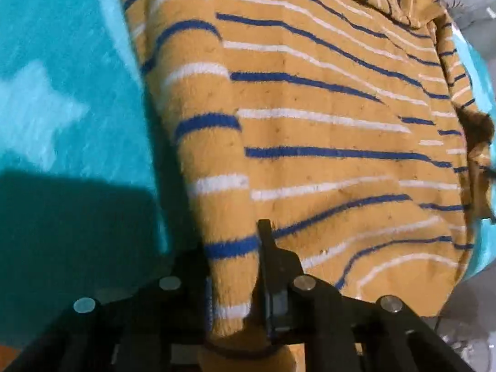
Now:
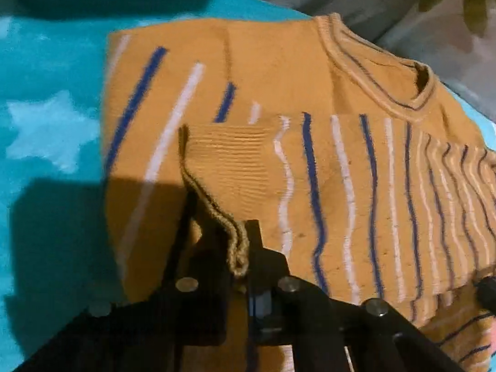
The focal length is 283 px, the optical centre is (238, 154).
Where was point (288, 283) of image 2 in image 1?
on the gripper
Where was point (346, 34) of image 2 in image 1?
out of view
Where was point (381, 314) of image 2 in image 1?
on the gripper
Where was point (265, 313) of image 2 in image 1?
on the gripper
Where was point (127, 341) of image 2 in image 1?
on the gripper
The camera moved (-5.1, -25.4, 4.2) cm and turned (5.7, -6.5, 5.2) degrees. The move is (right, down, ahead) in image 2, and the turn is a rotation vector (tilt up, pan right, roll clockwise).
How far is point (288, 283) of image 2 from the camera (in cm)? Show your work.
In image 1: it moves with the camera, so can't triangulate
Estimated depth ≈ 7.8 cm
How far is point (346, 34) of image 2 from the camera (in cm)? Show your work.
In image 1: out of view, so can't triangulate
Estimated depth ≈ 22.2 cm
